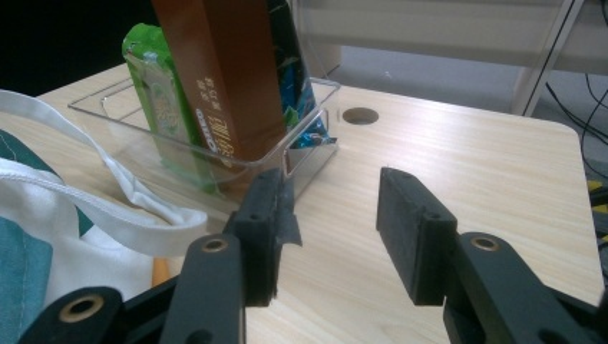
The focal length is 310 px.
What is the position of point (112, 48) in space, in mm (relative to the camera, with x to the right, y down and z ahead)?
(-821, -536, 1331)

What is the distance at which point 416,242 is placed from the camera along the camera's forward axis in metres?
0.074

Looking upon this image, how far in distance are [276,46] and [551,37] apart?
1.465 metres

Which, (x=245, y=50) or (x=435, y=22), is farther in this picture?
(x=435, y=22)

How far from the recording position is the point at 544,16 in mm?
1232

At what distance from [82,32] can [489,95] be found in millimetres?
2094

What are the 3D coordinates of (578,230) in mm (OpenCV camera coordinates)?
(229, 48, 258)

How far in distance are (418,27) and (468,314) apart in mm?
1681

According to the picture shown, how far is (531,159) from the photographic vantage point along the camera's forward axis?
0.333 m

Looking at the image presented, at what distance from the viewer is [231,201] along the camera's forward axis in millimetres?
294

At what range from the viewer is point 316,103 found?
12.92 inches

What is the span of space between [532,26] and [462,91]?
0.666m

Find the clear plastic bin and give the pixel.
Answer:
(212, 156)

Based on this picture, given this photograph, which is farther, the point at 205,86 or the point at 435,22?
the point at 435,22

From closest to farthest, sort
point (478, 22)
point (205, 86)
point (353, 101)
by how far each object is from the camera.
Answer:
1. point (205, 86)
2. point (353, 101)
3. point (478, 22)

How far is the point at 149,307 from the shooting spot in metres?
0.061

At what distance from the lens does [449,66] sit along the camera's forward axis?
2.213 meters

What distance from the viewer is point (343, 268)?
247 mm
